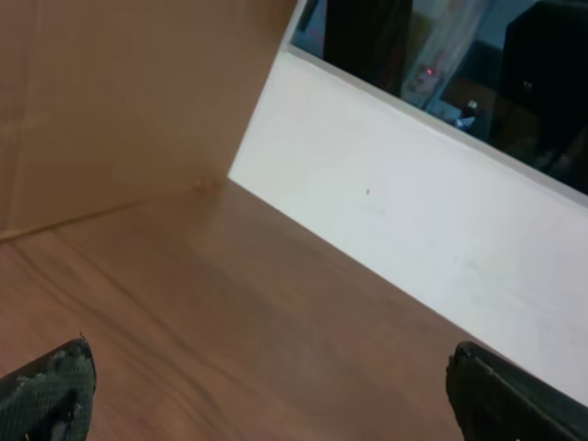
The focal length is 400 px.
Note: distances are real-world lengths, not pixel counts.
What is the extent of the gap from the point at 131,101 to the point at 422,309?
2.485 ft

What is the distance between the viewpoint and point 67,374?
8.0 centimetres

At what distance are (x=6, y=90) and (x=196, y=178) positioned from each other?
517 mm

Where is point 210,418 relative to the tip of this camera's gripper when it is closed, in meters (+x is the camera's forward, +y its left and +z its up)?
(0.378, 0.096, -0.205)

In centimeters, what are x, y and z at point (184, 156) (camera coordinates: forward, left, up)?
(86.7, 24.3, 14.2)

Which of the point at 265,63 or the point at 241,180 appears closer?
the point at 265,63

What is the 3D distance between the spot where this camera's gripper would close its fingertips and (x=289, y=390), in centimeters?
51.2

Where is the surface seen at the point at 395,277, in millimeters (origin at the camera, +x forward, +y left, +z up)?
(980, -243, -138)

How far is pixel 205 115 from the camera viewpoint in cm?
85.1

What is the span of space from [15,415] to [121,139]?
680mm

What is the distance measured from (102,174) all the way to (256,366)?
41.9 centimetres

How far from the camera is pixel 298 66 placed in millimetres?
958

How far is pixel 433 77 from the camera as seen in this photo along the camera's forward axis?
2.872 feet

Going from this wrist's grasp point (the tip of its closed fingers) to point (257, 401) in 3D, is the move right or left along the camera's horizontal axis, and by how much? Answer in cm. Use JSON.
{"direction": "left", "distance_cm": 4.3}

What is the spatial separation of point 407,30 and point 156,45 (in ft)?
1.783

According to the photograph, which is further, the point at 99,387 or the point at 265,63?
the point at 265,63

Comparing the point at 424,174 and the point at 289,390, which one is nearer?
the point at 289,390

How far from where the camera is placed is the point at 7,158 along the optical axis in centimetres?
50.9

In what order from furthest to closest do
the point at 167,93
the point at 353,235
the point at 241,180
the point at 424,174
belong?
the point at 241,180
the point at 353,235
the point at 424,174
the point at 167,93

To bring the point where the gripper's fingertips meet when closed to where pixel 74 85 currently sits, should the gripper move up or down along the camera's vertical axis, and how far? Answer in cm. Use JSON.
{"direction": "up", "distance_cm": 22.3}

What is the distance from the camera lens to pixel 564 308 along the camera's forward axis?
856 millimetres

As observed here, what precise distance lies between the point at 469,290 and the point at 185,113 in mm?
732

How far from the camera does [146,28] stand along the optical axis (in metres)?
0.591

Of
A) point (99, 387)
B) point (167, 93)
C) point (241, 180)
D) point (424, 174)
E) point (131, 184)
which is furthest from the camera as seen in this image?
point (241, 180)

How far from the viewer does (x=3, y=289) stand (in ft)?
1.635

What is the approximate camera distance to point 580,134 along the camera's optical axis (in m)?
0.798

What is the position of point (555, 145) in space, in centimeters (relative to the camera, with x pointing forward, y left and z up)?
(81.8, -52.1, 15.0)
